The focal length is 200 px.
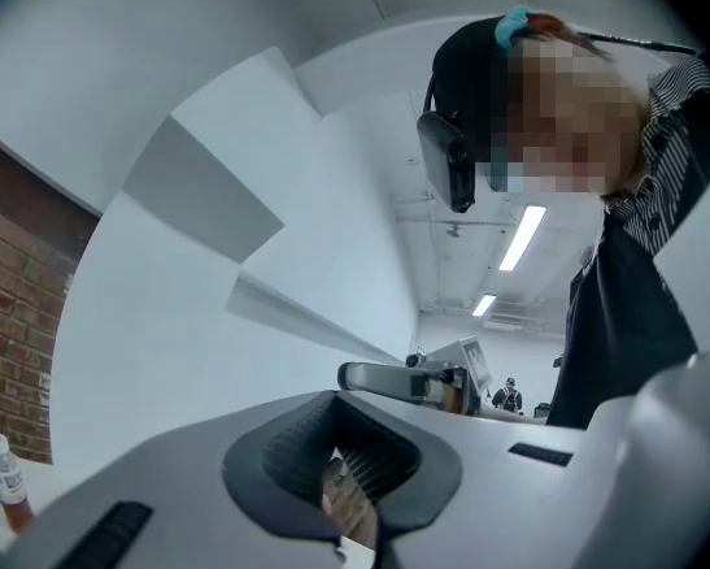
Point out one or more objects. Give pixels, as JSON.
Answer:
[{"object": "bottle", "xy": [4, 477]}]

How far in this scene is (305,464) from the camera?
0.069 meters

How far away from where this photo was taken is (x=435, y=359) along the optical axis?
0.242m

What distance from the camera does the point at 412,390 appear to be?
0.174 meters

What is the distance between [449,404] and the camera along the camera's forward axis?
0.618 ft

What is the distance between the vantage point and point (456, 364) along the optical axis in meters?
0.217

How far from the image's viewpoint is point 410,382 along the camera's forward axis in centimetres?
17.6
